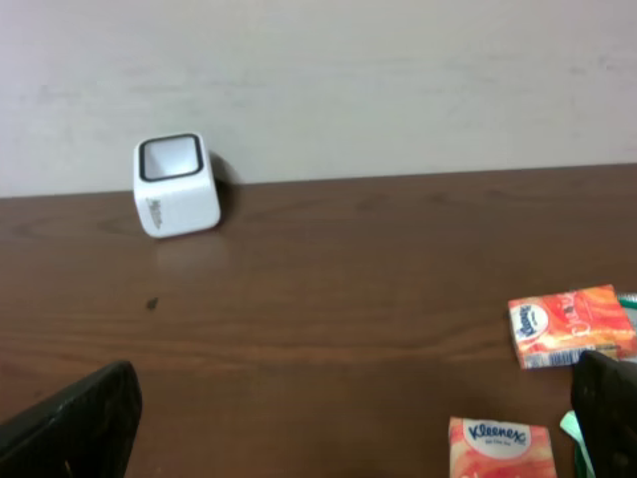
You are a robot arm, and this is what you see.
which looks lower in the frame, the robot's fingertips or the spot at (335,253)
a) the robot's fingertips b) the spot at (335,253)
a
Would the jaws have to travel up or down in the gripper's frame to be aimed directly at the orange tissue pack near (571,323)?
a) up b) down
b
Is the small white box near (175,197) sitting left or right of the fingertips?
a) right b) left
b
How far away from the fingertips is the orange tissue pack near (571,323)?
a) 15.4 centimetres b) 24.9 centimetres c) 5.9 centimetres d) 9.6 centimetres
b
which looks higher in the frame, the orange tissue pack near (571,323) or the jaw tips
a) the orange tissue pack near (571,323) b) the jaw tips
a
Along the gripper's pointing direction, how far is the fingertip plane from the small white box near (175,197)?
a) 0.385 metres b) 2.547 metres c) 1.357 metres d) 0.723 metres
a
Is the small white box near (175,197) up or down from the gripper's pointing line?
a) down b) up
a
